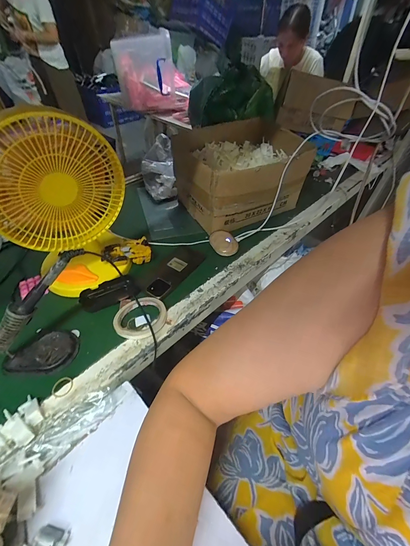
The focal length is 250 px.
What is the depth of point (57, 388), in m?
0.391
